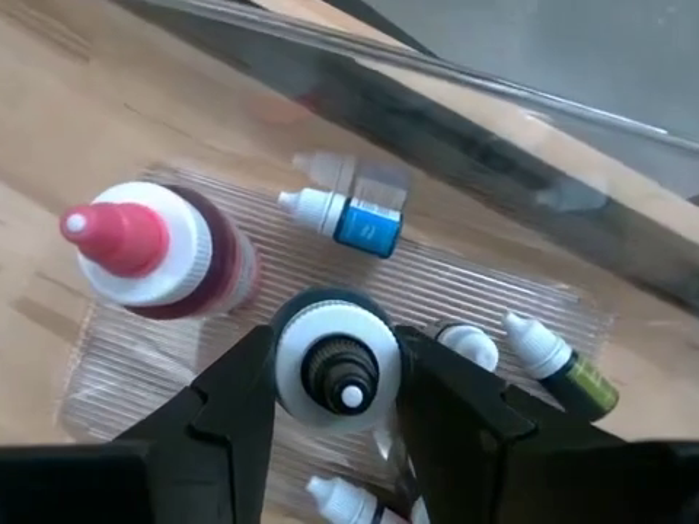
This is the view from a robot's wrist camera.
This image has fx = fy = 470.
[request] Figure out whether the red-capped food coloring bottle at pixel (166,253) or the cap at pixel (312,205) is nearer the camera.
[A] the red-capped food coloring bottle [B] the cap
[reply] A
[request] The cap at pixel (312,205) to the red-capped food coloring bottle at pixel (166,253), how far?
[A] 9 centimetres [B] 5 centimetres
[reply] A
